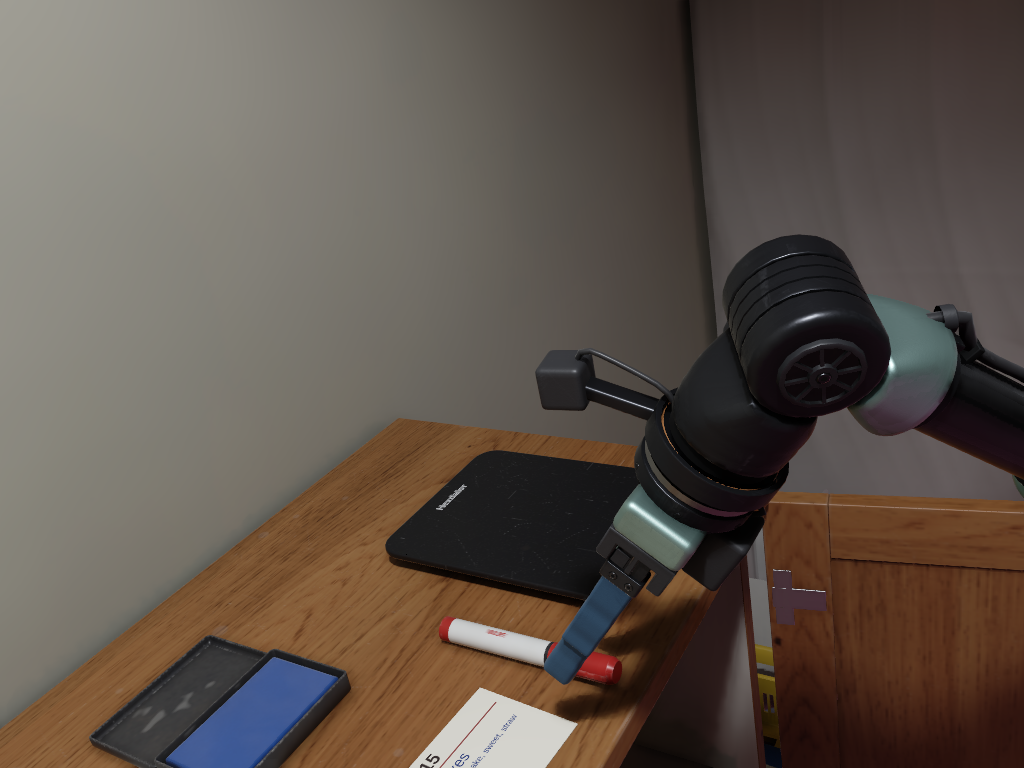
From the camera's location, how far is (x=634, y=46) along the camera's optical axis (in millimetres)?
1487

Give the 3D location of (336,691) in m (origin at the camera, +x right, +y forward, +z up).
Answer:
(-0.117, 0.619, -0.205)

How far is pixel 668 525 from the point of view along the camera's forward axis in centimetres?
43.5

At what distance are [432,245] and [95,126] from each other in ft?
1.420

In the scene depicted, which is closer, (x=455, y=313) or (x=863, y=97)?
(x=455, y=313)

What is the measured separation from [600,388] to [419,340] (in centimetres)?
63.5

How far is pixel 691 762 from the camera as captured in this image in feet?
3.223

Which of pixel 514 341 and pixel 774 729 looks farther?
pixel 774 729

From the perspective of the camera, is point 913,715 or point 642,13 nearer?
point 913,715

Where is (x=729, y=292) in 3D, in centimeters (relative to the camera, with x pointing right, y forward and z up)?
(9.4, 40.4, 4.0)

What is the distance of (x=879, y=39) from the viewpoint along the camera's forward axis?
148.9 cm

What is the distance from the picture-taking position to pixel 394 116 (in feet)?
3.297

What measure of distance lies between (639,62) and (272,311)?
0.888m

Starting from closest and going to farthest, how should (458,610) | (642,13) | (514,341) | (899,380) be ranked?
(899,380)
(458,610)
(514,341)
(642,13)

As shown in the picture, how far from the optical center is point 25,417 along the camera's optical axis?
2.235ft

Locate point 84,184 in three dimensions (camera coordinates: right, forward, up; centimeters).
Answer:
(-32.5, 70.7, 15.2)

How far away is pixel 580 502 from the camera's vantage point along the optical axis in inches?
30.06

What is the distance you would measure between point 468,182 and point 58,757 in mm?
751

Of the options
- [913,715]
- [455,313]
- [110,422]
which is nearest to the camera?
[110,422]

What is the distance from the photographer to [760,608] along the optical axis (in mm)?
1578

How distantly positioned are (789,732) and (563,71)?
35.29 inches

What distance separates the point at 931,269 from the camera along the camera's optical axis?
1592mm

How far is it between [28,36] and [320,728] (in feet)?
1.721
